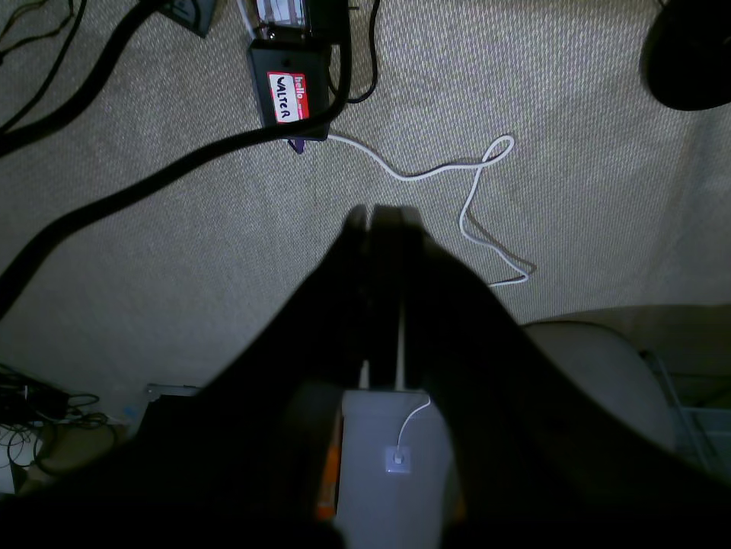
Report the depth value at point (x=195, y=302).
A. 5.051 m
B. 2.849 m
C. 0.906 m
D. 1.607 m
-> C.
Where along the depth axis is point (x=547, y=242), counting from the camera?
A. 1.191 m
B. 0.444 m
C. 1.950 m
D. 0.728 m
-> D.
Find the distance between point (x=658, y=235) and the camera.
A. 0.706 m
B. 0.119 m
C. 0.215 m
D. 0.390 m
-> A.
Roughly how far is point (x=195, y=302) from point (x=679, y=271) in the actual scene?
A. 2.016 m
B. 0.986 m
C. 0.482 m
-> B.
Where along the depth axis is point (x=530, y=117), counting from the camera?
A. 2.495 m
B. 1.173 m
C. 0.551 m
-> C.
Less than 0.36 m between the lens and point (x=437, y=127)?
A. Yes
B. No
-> B.
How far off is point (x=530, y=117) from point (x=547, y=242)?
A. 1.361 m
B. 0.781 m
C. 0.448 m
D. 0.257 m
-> D.
